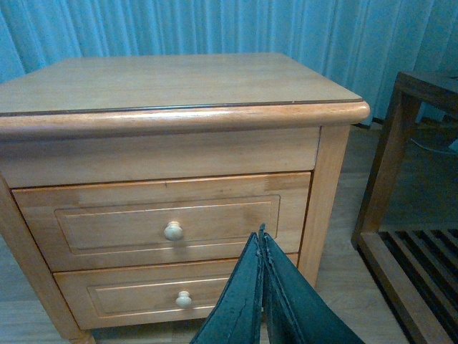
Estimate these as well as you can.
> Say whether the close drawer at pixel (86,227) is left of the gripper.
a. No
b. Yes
b
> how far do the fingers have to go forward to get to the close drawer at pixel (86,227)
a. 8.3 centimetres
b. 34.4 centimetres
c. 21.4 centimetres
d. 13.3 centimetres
c
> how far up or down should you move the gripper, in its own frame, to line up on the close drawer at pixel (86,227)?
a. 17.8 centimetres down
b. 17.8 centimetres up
a
